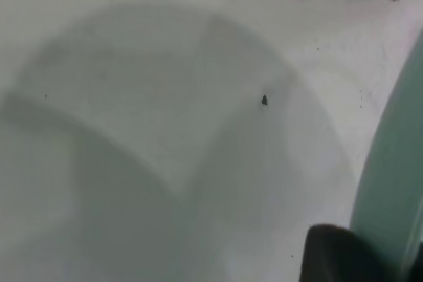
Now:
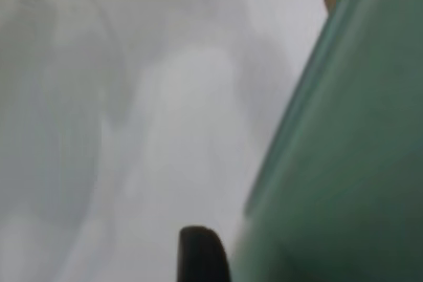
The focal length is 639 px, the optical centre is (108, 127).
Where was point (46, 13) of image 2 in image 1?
[348, 171]
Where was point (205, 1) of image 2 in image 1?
out of view
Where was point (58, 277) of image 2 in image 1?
out of view
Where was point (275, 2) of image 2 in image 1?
out of view
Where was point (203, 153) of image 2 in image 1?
out of view
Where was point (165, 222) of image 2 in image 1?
out of view
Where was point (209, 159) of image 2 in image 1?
out of view
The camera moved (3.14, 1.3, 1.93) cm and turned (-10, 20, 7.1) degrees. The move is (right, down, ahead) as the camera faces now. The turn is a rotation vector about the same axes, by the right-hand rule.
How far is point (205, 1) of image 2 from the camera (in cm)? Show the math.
Match in image 1: out of view, so can't triangulate
Estimated depth ≈ 45.8 cm
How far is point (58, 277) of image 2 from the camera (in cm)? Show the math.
Match in image 1: out of view, so can't triangulate
Estimated depth ≈ 29.7 cm
